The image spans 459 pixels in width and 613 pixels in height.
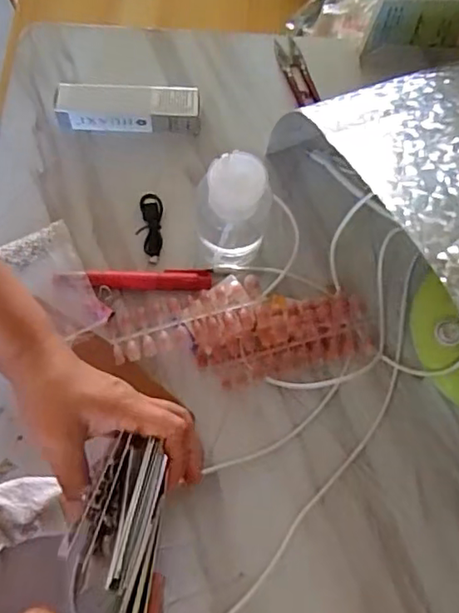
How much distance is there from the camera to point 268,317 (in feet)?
1.64

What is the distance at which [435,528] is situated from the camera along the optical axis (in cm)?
48.7

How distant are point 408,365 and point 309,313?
8.9 centimetres

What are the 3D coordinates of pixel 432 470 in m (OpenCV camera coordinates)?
(0.158, 0.127, 0.500)

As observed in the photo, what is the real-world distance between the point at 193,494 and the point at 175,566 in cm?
5.2

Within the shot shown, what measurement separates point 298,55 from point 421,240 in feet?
1.13

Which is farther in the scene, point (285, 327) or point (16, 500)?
point (285, 327)

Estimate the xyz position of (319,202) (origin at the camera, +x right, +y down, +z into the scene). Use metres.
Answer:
(0.083, -0.097, 0.546)

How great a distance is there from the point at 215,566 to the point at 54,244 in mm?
293

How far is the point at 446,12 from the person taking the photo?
0.55 m

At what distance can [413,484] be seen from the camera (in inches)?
19.54

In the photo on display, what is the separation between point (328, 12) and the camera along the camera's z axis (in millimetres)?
759

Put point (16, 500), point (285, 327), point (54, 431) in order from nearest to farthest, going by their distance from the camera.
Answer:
point (54, 431)
point (16, 500)
point (285, 327)

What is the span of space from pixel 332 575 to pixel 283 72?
0.46 metres

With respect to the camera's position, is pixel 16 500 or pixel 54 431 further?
pixel 16 500

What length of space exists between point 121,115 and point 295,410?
0.31 metres

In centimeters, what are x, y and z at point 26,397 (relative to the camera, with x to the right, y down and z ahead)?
(-13.6, 6.0, 38.9)

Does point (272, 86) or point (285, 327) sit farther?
point (272, 86)

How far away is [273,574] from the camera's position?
1.530 feet

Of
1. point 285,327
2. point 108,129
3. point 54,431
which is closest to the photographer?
point 54,431

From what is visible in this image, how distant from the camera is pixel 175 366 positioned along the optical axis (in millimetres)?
489

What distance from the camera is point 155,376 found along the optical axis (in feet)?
1.61

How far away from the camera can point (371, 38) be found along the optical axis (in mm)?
585
